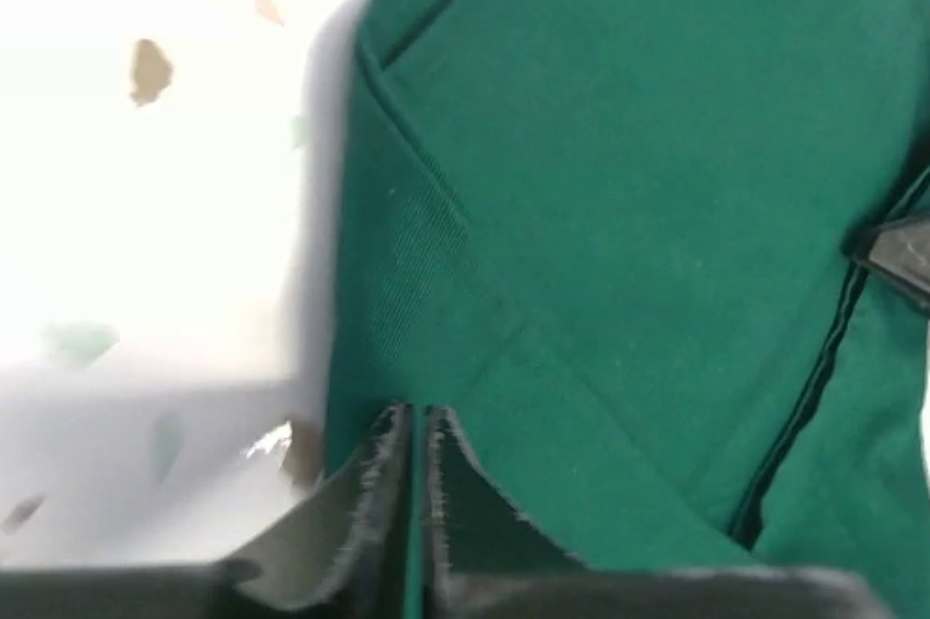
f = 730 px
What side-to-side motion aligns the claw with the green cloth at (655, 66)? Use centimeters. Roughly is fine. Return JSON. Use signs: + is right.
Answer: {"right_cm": 6}
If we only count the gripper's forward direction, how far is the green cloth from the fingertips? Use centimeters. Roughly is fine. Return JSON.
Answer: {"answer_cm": 9}
